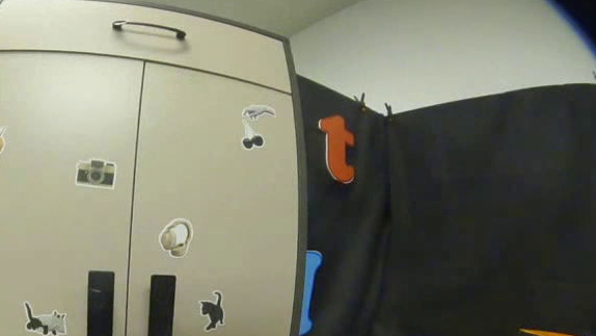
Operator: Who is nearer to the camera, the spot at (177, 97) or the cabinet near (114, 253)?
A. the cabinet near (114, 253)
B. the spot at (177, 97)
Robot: A.
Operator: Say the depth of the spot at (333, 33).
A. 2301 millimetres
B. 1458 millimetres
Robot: A.
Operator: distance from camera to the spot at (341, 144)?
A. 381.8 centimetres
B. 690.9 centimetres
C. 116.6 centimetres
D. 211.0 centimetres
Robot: C.
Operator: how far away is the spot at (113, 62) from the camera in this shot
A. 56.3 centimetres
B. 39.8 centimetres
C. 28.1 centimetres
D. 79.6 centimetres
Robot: B.
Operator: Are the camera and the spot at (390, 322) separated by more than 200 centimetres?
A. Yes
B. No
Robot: B.
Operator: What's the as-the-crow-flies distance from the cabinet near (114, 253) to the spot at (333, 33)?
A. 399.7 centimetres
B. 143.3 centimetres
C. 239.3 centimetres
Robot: C.
